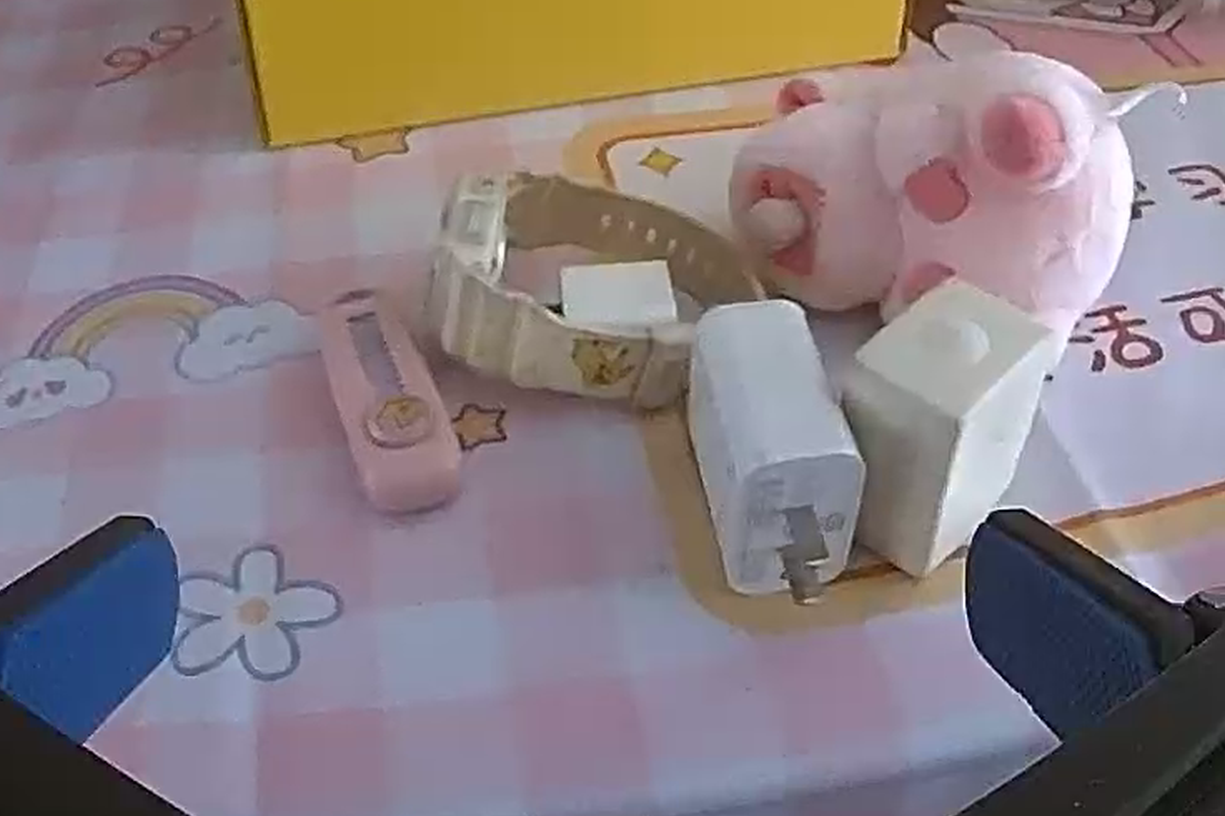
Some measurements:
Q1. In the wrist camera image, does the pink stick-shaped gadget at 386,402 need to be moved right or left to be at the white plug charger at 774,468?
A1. Right.

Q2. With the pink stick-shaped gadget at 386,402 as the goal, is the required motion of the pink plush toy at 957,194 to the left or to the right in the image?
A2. Left.

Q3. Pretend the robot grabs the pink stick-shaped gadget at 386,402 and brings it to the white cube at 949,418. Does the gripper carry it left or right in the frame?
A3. Right.

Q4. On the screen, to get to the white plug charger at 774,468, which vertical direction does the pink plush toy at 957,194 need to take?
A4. Down.

